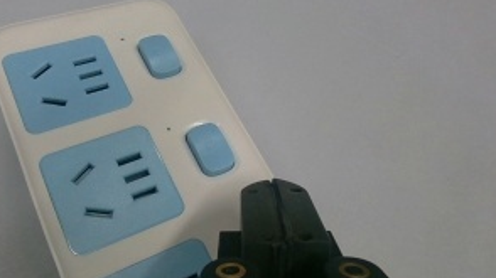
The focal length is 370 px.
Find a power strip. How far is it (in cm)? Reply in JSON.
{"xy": [142, 159], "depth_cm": 11.5}
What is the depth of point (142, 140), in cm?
11.7
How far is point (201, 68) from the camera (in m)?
0.134
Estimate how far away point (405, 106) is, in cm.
18.2
